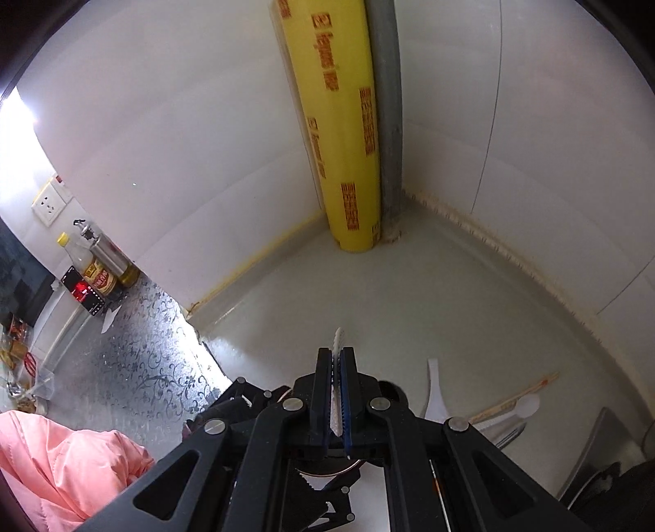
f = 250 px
Need depth of the white spoon at <526, 405> from the camera. (in metres) Number only.
Answer: 0.255
Need depth of the spot at <188, 160> from the camera. (in metres) Number only.
Answer: 0.238
Taking depth into account, what's the distance between the spot at <389, 418> and the white spoon at <526, 405>? (in metres) Number only.
Answer: 0.352
At what distance from the camera does the spot at <241, 319> appear? (in metres) Number only.
Answer: 0.408
How far from the camera would you say the spot at <447, 402> is? (in metres) Number only.
Answer: 0.295
